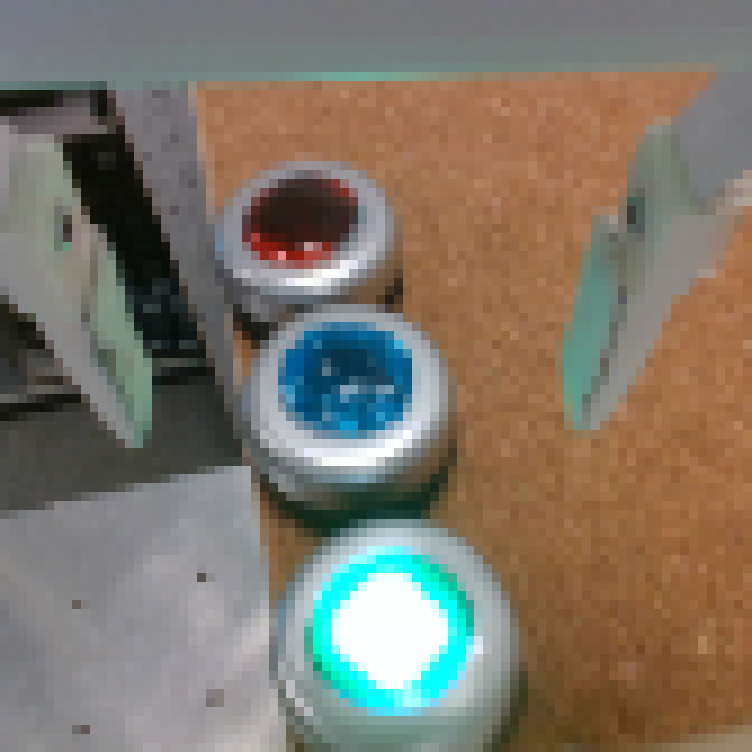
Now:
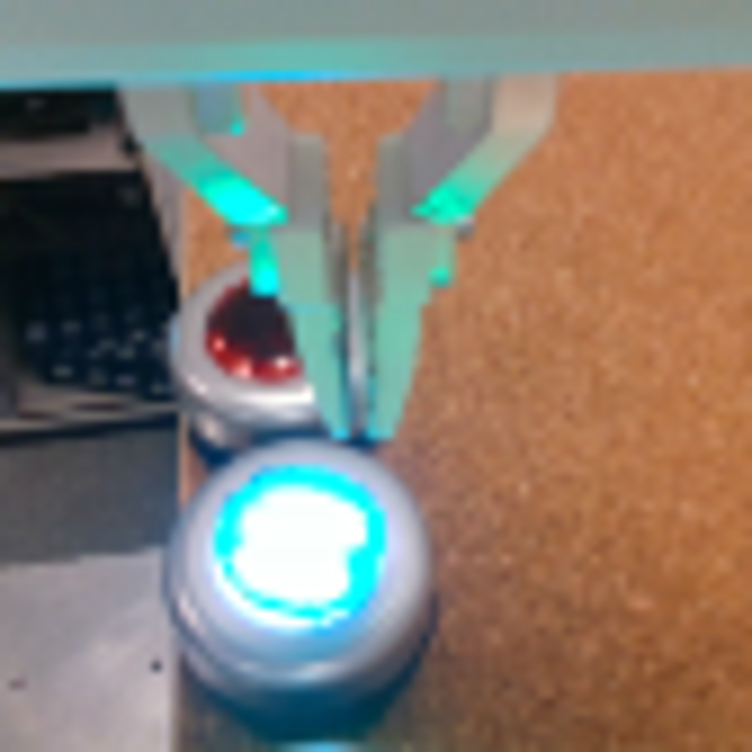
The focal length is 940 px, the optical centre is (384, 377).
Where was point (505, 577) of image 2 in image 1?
[508, 405]
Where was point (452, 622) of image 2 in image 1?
[468, 442]
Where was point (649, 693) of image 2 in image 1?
[628, 476]
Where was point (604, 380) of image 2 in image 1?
[575, 245]
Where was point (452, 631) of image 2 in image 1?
[469, 448]
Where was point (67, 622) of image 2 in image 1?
[113, 547]
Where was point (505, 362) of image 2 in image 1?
[492, 239]
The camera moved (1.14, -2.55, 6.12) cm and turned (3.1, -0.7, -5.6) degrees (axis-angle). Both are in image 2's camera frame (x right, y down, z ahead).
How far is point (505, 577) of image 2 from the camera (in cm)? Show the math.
Match in image 1: (508, 405)
Lens distortion: small
Corrected for the turn = (508, 405) rotated by (-3.1, 0.7, 5.6) degrees = (514, 469)
Shift in y = 469 − 577 = -108 px
Pixels from centre = 469 − 377 = 92 px
Depth = (focal length × move down − pixels from centre × move ahead) ÷ shift = (940 × (-2.55) − 92 × 6.12) ÷ (-108) = (-2397 − 563.04) ÷ (-108) = -2960.04 ÷ (-108) = 27.4 cm
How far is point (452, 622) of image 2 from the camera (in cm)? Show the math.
Match in image 1: (468, 442)
Lens distortion: small
Corrected for the turn = (468, 442) rotated by (-3.1, 0.7, 5.6) degrees = (471, 502)
Shift in y = 502 − 622 = -120 px
Pixels from centre = 502 − 377 = 125 px
Depth = (focal length × move down − pixels from centre × move ahead) ÷ shift = (940 × (-2.55) − 125 × 6.12) ÷ (-120) = (-2397 − 765) ÷ (-120) = -3162 ÷ (-120) = 26.4 cm
